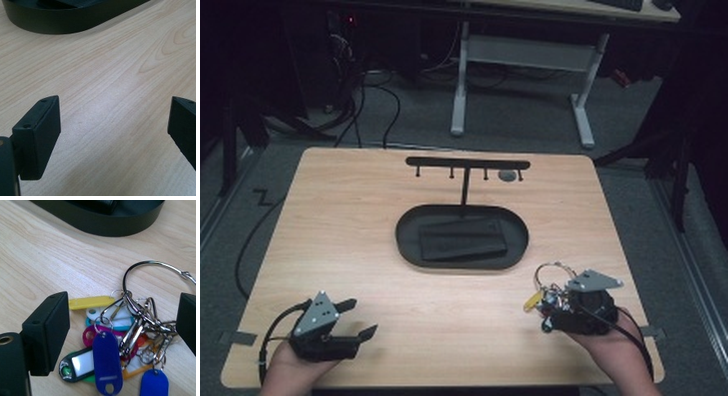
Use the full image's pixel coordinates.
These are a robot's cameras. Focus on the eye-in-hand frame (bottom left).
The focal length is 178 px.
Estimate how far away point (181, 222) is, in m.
0.24
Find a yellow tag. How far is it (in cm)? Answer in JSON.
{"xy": [93, 301], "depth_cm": 15.7}
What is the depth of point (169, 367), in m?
0.15
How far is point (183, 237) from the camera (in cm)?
22.4
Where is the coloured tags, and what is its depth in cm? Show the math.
Pixel: (107, 357)
Edges: (94, 365), (119, 362)
Size in pixels = sqrt((119 - 94)^2 + (365 - 362)^2) = 25 px
Real size: about 1.9 cm
Depth = focal length * real size / size in pixels = 178 * 1.9 / 25 = 13.5 cm
